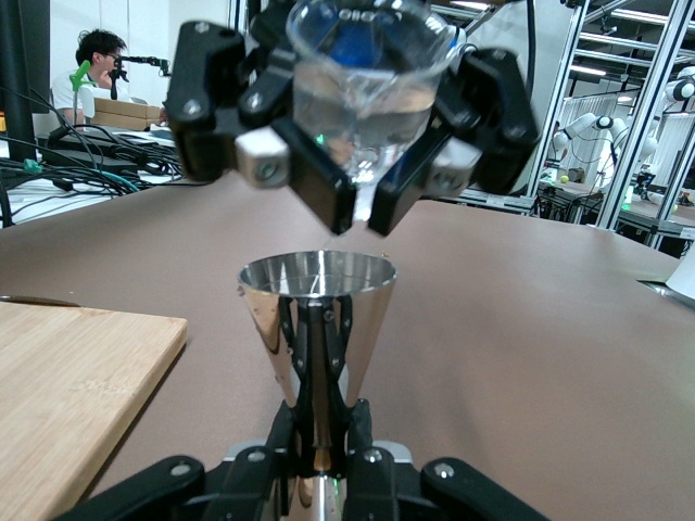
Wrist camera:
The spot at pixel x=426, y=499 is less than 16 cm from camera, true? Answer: Yes.
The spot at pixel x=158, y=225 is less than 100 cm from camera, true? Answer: Yes.
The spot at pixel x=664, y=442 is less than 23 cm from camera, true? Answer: No.
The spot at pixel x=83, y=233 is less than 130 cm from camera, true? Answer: Yes.
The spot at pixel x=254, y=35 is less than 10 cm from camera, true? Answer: No.
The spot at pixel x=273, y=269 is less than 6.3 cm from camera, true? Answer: No.
